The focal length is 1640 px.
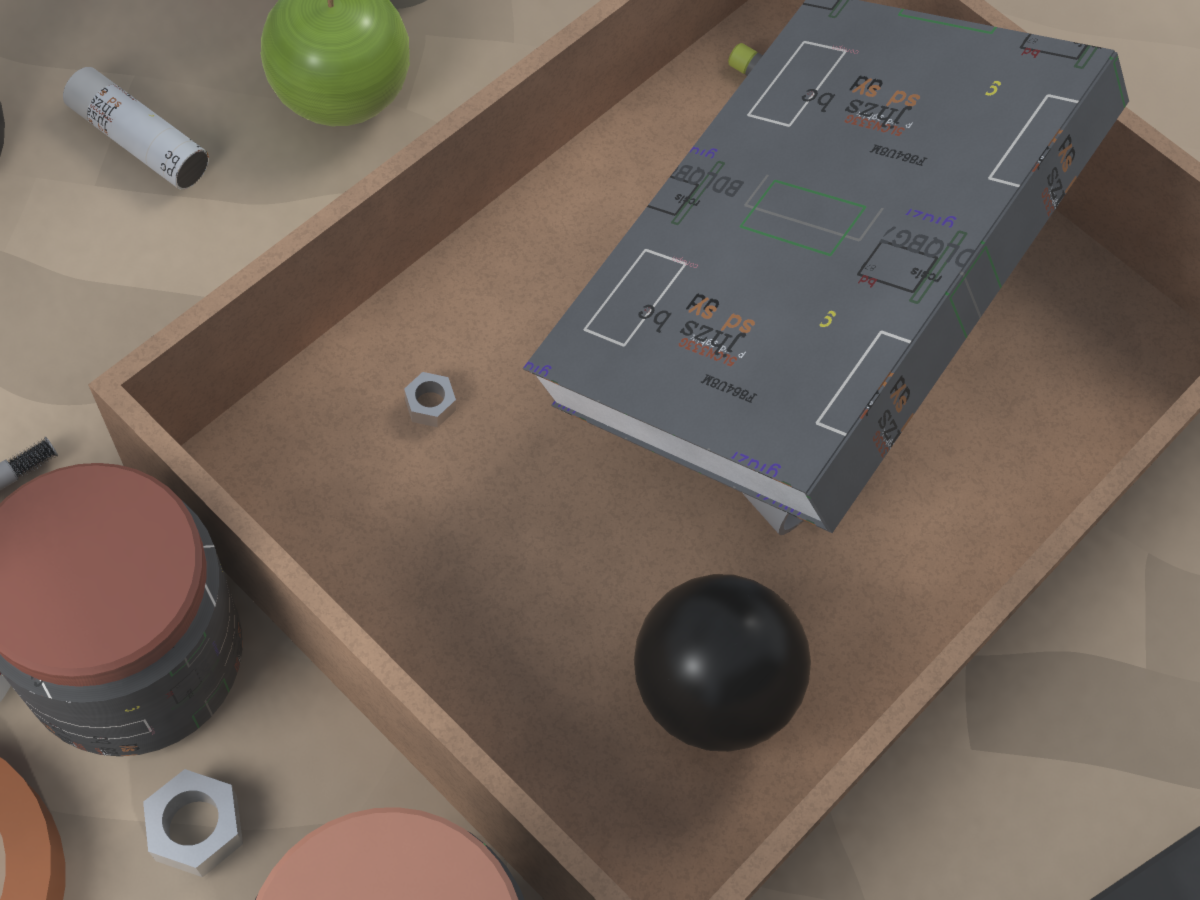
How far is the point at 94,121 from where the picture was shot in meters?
0.74

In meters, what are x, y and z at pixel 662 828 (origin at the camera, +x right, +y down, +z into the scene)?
(0.024, 0.144, 0.627)

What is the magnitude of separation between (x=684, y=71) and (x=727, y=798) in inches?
13.81

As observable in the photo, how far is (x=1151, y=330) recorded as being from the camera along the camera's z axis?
74.2 centimetres

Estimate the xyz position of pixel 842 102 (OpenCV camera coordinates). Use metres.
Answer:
(0.094, -0.135, 0.640)

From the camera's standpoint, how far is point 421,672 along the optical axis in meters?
0.65

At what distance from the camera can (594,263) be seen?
0.74m

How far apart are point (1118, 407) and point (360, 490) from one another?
0.33 m

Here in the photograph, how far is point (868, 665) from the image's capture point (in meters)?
0.66

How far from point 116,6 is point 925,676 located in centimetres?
49.4

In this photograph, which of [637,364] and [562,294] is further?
[562,294]

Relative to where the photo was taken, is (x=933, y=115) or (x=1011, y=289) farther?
(x=1011, y=289)

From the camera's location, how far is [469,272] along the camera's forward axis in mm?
729

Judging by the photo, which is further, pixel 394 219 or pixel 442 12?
pixel 442 12

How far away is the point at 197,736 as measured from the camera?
63.2 centimetres

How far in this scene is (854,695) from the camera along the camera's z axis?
2.152ft

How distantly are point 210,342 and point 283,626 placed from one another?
0.12 metres
